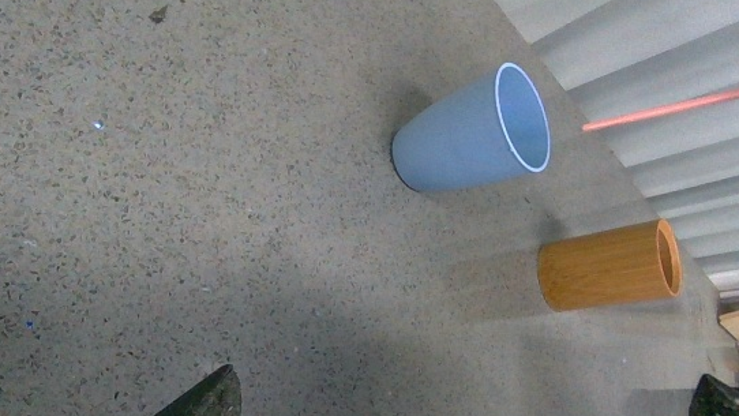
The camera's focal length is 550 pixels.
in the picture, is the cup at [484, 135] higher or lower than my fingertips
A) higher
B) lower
A) higher
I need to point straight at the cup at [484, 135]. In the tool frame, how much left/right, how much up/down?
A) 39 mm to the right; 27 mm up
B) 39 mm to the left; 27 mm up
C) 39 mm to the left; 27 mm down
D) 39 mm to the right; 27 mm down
D) 39 mm to the right; 27 mm down
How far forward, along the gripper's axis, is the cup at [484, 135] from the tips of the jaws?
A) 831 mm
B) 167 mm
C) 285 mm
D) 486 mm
C) 285 mm
